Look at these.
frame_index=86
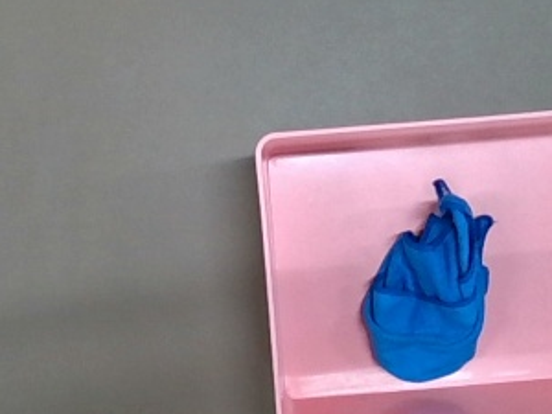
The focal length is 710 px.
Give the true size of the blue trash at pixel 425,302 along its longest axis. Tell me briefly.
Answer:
Maybe 6.1 in.
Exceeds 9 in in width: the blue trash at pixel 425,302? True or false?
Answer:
False.
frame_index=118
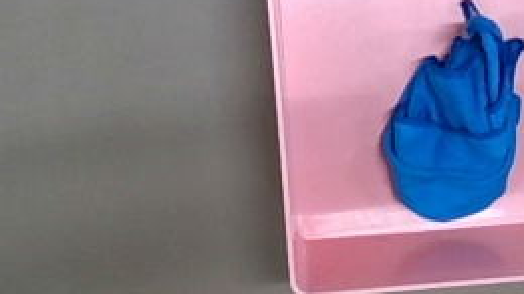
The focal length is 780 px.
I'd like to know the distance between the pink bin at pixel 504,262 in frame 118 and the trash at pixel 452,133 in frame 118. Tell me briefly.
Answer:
Roughly 4.1 in in a straight line.
